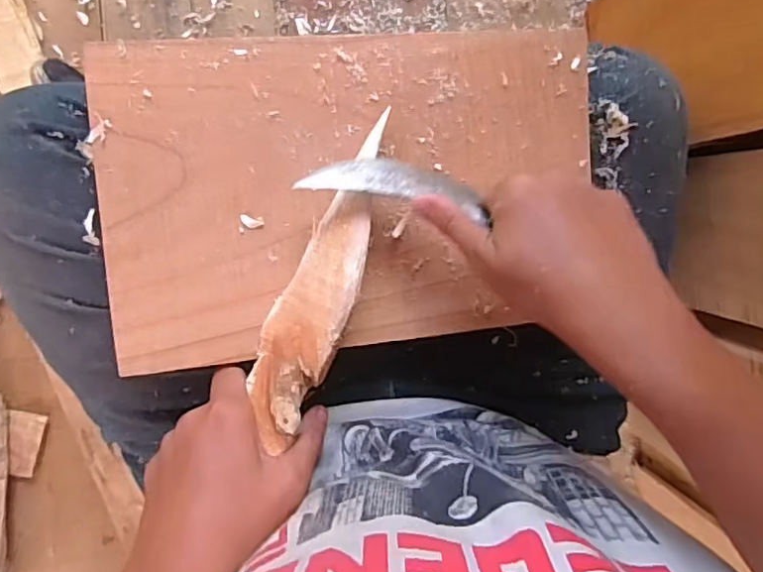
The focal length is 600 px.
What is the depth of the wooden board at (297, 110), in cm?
39.6
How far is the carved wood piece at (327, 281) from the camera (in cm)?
37.4
